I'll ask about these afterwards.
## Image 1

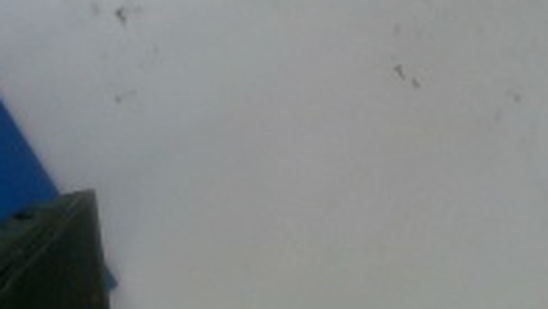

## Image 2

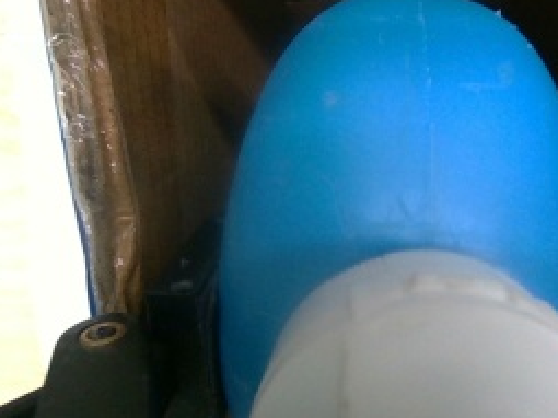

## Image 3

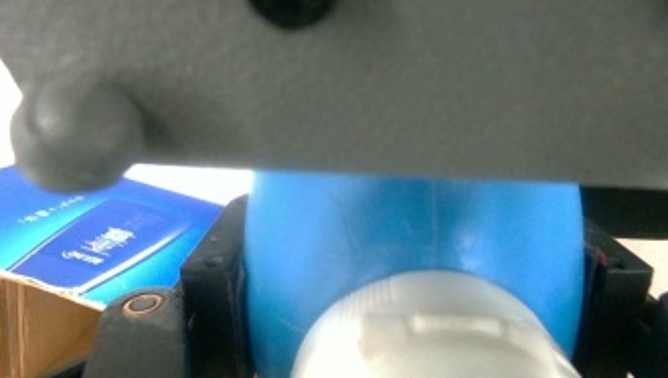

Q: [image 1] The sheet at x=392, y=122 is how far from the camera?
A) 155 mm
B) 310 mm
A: B) 310 mm
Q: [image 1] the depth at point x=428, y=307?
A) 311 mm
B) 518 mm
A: A) 311 mm
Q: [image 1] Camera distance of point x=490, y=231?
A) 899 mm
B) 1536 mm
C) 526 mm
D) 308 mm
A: D) 308 mm
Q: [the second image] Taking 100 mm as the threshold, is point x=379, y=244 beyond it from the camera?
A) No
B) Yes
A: A) No
